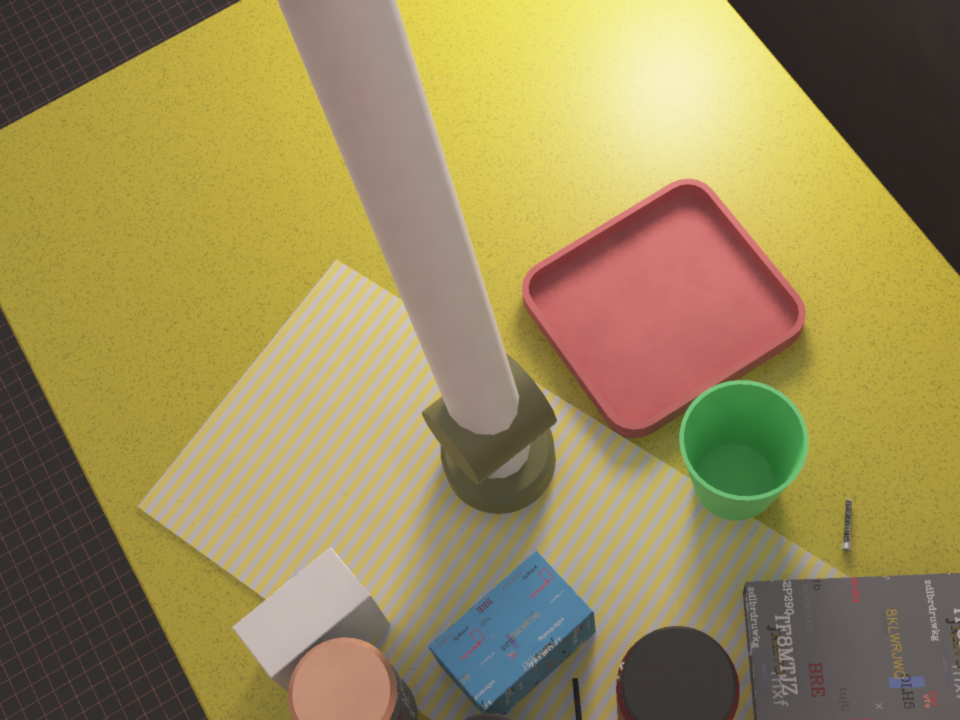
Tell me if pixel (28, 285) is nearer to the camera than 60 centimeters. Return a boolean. false
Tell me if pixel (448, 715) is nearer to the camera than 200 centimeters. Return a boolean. true
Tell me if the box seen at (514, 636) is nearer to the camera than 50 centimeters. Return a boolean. false
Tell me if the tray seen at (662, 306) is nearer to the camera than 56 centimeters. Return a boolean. false
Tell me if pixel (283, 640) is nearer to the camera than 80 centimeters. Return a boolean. false
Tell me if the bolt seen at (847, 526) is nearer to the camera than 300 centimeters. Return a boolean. true
